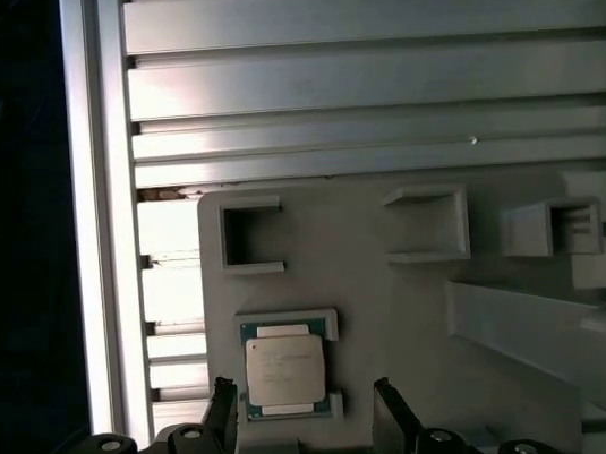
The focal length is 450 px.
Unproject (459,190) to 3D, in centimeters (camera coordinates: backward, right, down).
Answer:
(-22.8, 7.8, -1.8)

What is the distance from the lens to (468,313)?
24.1 centimetres

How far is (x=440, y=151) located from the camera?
0.28 meters

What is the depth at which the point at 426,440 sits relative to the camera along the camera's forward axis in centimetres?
10.3

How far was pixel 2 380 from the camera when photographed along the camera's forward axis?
3.425 feet

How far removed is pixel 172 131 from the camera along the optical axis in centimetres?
26.8

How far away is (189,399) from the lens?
0.26 m

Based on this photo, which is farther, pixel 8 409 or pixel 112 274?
pixel 8 409

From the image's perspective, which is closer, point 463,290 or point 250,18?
point 463,290

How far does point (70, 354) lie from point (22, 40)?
2.562 ft

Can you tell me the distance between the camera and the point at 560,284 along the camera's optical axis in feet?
0.89

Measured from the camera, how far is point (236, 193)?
265mm

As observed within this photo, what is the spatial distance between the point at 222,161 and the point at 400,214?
109 mm

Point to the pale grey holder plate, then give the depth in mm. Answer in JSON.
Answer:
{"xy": [398, 310], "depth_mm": 263}

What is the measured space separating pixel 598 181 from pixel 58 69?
1174mm

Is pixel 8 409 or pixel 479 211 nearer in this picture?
pixel 479 211

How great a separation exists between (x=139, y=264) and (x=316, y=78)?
153 mm

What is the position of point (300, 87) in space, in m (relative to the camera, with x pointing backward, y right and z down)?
(-0.272, -0.002, -0.083)
